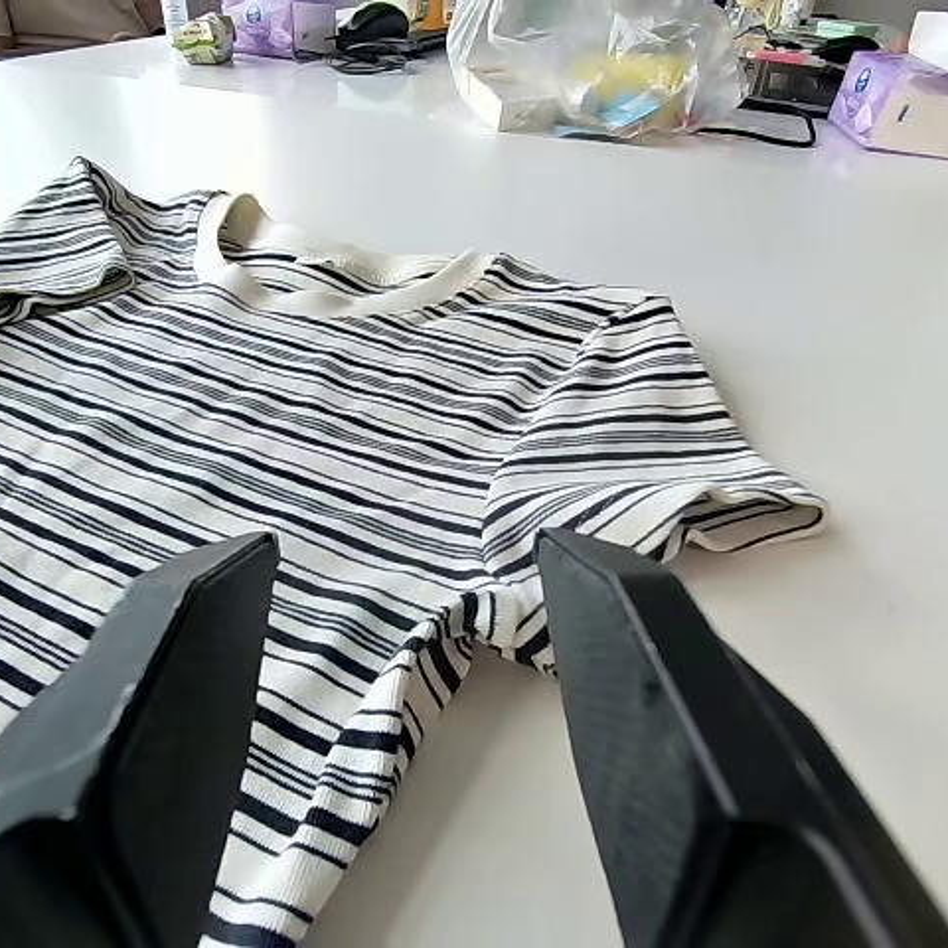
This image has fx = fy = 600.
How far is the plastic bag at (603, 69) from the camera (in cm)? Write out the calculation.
True span ≈ 26.7 cm
Endpoints: (453, 69), (739, 69)
Apparent span = 739 − 453 = 286 px
Depth = focal length × true span / apparent span = 600 × 26.7 / 286 = 56.0 cm
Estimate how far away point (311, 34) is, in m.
0.816
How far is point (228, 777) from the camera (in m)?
0.081
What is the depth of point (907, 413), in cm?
23.7
